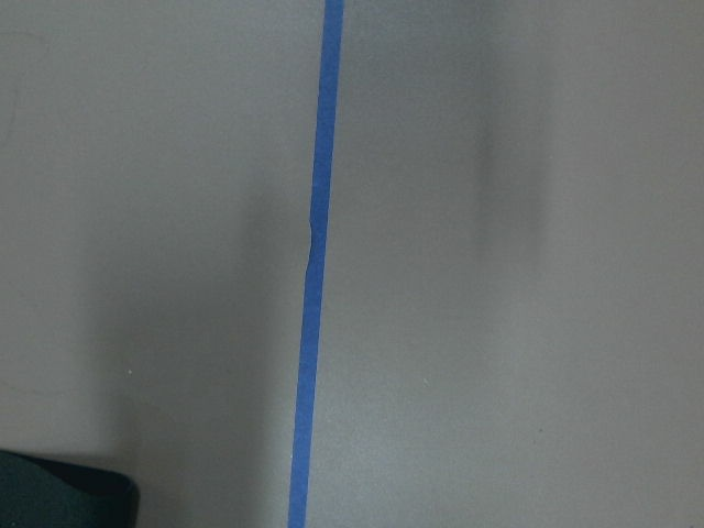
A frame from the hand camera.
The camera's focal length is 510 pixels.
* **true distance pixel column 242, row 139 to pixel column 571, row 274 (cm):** 20
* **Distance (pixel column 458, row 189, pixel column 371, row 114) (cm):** 6
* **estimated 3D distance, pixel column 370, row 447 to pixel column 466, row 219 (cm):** 14
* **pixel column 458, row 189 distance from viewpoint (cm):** 28
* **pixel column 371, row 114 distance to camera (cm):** 28
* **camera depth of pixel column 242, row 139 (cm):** 28
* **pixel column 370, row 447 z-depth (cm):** 29
